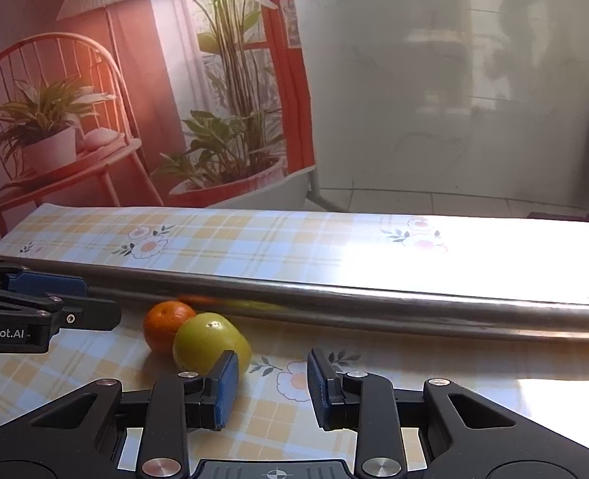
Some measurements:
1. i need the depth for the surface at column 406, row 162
Maybe 1283mm.
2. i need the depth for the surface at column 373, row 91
Maybe 1168mm.
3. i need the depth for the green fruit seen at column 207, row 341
Maybe 205mm.
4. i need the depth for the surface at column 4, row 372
Maybe 240mm.
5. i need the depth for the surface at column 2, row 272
Maybe 185mm.
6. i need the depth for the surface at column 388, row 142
Maybe 1258mm.
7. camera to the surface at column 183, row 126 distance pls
The depth is 909mm.
